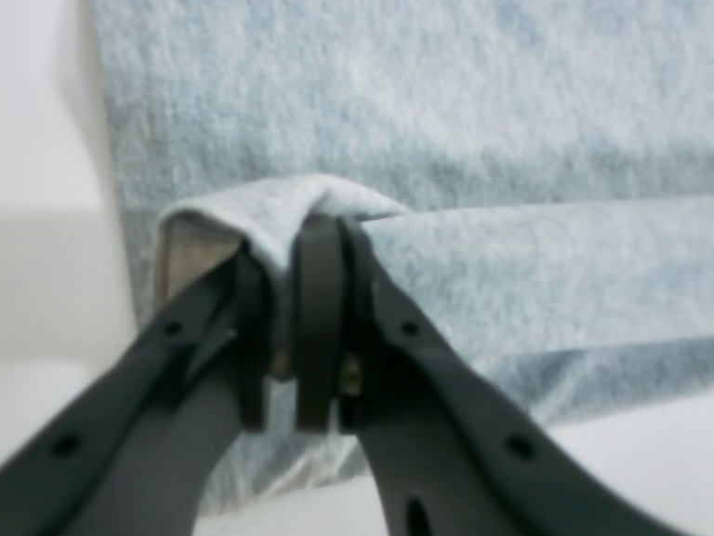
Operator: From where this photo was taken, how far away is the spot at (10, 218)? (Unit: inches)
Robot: 5.6in
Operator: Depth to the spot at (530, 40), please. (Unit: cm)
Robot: 20.7cm
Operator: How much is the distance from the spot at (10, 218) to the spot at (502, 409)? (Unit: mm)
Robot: 147mm
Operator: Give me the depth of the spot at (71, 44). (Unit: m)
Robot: 0.149m
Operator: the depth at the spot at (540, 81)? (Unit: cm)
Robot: 20.8cm
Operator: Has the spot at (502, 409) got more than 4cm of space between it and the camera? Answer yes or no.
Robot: yes
